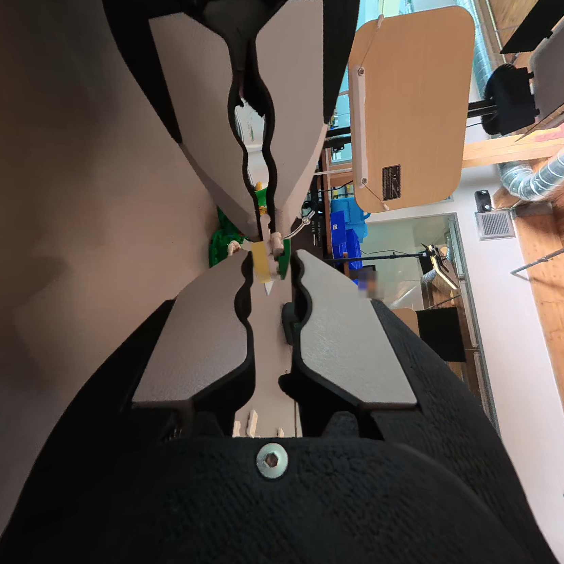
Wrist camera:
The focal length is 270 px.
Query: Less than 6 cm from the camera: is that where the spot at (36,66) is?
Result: no
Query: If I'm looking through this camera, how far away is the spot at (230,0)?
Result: 10.2 cm
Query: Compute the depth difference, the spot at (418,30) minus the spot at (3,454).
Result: 38.5 cm
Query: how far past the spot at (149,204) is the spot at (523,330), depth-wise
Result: 325.4 cm
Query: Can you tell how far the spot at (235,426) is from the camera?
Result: 26.2 cm
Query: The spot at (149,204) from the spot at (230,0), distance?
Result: 10.7 cm
